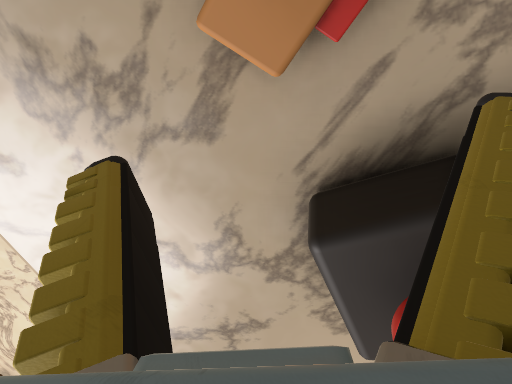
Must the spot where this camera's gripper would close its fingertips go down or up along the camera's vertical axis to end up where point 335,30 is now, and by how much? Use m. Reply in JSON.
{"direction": "up", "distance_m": 0.061}

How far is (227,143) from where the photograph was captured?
0.815ft

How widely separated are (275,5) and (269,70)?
0.091 ft

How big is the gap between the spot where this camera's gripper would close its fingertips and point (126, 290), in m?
0.070

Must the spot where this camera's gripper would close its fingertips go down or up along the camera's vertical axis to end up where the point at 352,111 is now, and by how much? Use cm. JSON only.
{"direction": "up", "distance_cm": 3.4}

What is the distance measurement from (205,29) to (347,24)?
0.201 ft

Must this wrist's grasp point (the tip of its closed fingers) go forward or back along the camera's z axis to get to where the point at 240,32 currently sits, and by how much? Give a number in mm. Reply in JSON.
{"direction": "forward", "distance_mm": 44}

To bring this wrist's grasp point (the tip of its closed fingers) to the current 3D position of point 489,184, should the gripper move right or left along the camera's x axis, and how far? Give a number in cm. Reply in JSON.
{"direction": "right", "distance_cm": 3.5}

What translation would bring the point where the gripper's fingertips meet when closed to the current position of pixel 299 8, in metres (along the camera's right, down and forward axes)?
(0.006, -0.067, 0.035)

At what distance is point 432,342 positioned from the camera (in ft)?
0.200

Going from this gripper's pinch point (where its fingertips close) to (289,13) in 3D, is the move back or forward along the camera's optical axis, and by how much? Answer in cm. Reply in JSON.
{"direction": "forward", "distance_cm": 3.7}

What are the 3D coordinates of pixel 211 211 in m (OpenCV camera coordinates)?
(-0.029, 0.013, 0.279)

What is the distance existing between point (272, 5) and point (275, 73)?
0.095 feet

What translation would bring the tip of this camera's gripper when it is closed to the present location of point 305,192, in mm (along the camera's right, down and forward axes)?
(19, 9, 122)

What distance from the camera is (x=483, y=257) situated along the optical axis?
0.230ft

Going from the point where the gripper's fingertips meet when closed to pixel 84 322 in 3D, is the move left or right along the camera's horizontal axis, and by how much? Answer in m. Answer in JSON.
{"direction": "left", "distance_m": 0.044}

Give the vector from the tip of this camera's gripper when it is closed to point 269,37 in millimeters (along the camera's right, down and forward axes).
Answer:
(-6, -58, 44)

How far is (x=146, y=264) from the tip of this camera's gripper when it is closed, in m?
0.057

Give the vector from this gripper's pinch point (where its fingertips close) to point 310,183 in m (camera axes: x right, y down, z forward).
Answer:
(0.021, 0.003, 0.118)

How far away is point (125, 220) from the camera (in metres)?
0.112
